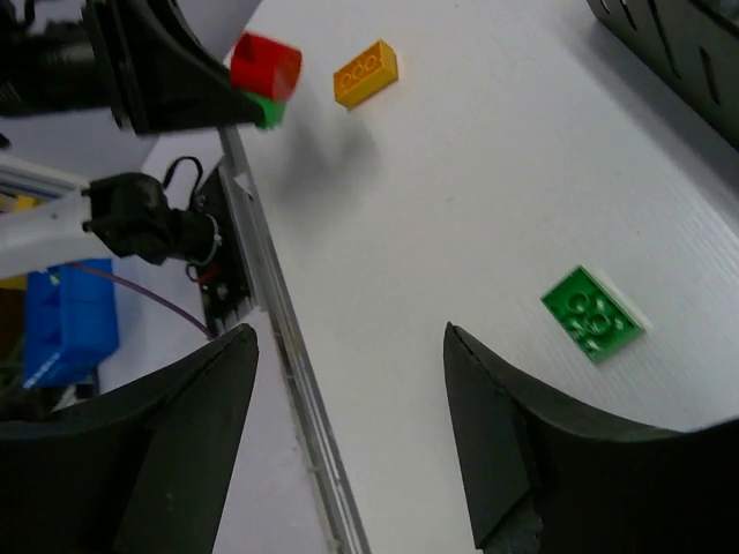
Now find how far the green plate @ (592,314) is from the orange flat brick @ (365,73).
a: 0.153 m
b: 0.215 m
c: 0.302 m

c

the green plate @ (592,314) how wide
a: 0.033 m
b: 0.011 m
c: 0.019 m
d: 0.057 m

a

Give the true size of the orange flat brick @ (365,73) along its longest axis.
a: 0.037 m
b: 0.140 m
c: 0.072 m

c

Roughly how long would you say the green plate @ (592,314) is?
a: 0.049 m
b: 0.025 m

a

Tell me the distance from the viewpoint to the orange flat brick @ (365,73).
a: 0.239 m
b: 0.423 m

b

